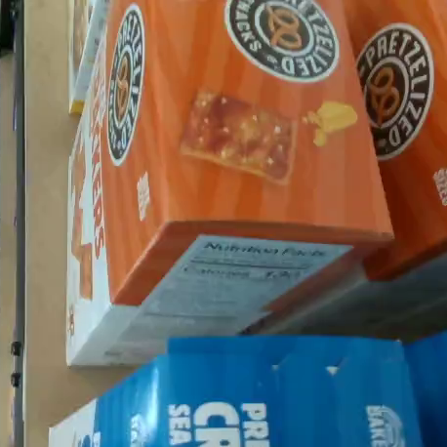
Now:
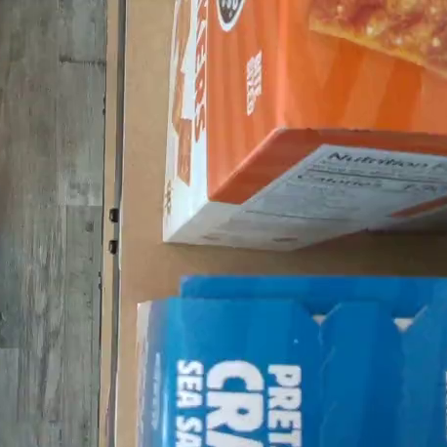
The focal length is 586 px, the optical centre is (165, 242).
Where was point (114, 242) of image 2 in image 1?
[16, 376]
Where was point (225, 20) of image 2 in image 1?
[117, 158]
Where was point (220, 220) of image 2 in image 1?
[121, 327]
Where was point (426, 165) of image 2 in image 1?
[277, 251]
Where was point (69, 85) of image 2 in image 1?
out of view
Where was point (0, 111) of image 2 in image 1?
out of view
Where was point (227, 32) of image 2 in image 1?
[119, 166]
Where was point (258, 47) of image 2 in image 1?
[144, 169]
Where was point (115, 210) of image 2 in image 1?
[17, 343]
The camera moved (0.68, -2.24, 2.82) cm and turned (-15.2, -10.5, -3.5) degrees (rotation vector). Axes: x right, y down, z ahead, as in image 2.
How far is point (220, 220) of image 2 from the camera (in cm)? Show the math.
Match in image 1: (121, 327)
Lens distortion: small
With the camera's turn undone = (121, 327) rotated by (15.2, 10.5, 3.5) degrees = (229, 171)
Disparity in y = 171 - 220 = -49 px
Pixels from centre = 171 - 242 = -71 px
Depth = (focal length · move down - pixels from centre · move ahead) / disparity = (586 · (-2.24) - (-71) · 2.82) / (-49) = (-1312.64 - (-200.22)) / (-49) = -1112.42 / (-49) = 22.7 cm
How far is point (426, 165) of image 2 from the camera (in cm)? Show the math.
Match in image 1: (277, 251)
Lens distortion: small
With the camera's turn undone = (277, 251) rotated by (15.2, 10.5, 3.5) degrees = (404, 99)
Disparity in y = 99 - 165 = -66 px
Pixels from centre = 99 - 242 = -143 px
Depth = (focal length · move down - pixels from centre · move ahead) / disparity = (586 · (-2.24) - (-143) · 2.82) / (-66) = (-1312.64 - (-403.26)) / (-66) = -909.38 / (-66) = 13.8 cm
